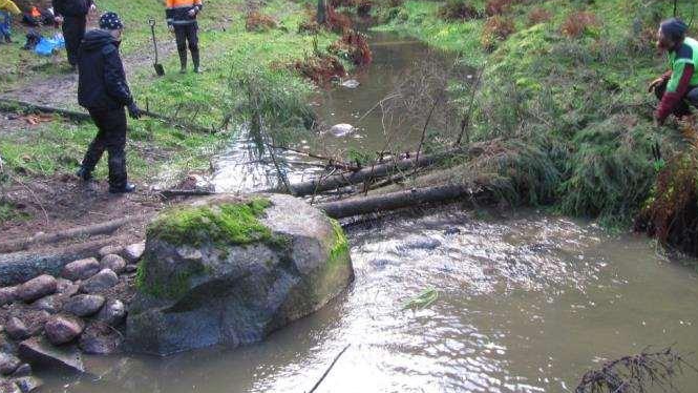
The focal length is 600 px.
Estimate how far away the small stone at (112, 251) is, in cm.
554.7
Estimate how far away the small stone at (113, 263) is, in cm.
539.8
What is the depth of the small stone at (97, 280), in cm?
520.7
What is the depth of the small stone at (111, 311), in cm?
498.0
